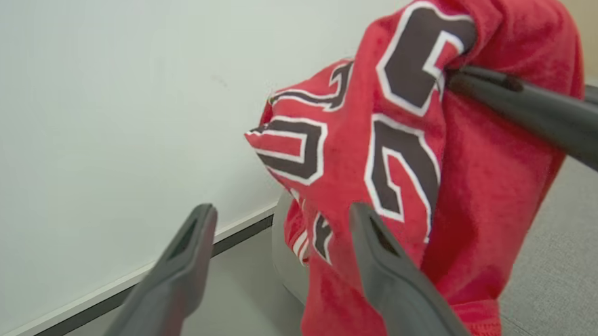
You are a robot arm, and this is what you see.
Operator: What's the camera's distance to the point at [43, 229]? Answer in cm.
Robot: Depth: 51.8 cm.
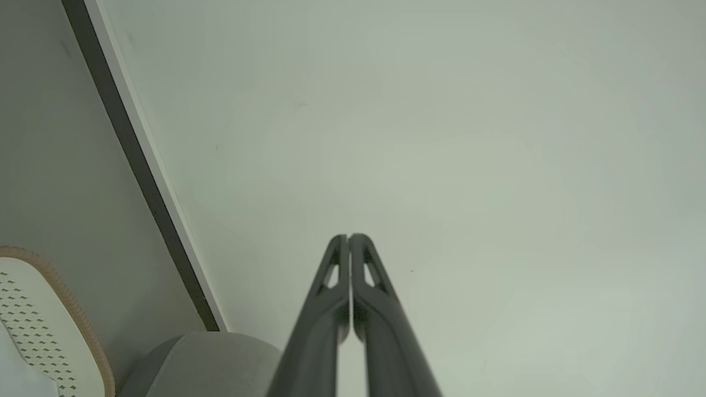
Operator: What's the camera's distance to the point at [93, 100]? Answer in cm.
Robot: Depth: 58.0 cm.
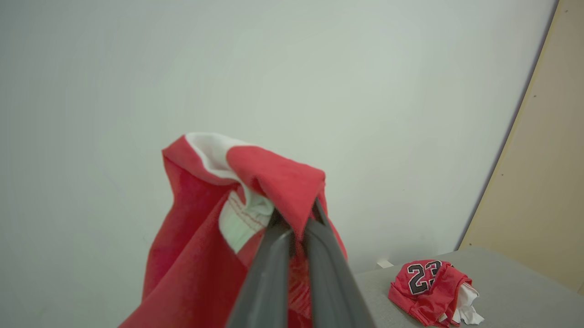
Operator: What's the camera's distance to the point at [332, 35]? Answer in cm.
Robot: Depth: 61.4 cm.
